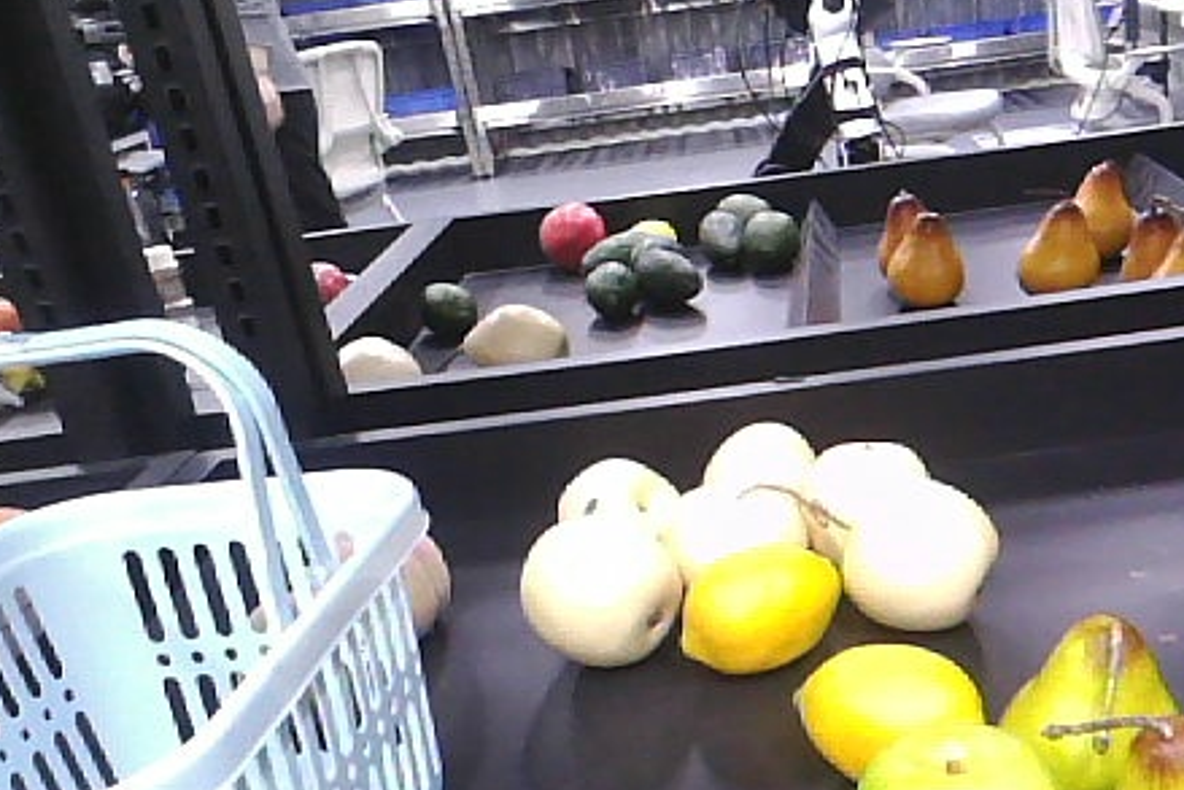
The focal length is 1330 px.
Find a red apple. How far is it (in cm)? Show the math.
Position in the image: (570, 230)
Opposite edges: (547, 259), (588, 206)
Span in the image = √((588 − 547)² + (259 − 206)²) = 67 px
Physical span ≈ 8.0 cm
Distance = focal length × physical span / span in the image = 1330 × 8.0 / 67 = 158.8 cm
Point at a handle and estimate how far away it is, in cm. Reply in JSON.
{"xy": [252, 411], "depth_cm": 46.1}
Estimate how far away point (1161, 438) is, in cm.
93.1
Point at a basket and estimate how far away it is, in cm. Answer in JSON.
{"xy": [192, 775], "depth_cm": 38.5}
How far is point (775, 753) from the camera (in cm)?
63.3
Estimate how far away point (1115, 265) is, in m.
1.33
